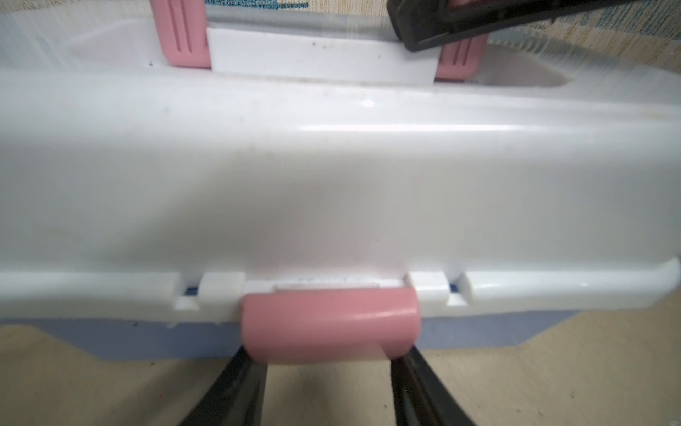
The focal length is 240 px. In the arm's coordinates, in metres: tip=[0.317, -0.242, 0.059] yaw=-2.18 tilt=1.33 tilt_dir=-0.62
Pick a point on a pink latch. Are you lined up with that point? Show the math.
Pink latch: pixel (330, 328)
Where the gripper would land if lowered straight down: (325, 343)
Offset right in the image ≈ 0.000 m
Offset up in the image ≈ -0.011 m (measured parallel to the ground, though from here the point appears above the landing spot)
Image right, in the arm's axes = (cos(yaw), sin(yaw)) = (cos(-2.18), sin(-2.18)) = (-0.572, -0.820)
Image up, in the arm's axes = (-sin(yaw), cos(yaw)) = (0.820, -0.572)
Move = offset right * image right + offset up * image up = 0.000 * (-0.572, -0.820) + (-0.011) * (0.820, -0.572) = (-0.009, 0.006) m
Goal = tip + move = (0.317, -0.242) + (-0.009, 0.006) = (0.308, -0.236) m
Length of the move = sqrt((-0.009)^2 + 0.006^2) = 0.011 m
Lined up (within 0.02 m)? 0.011 < 0.02, so yes
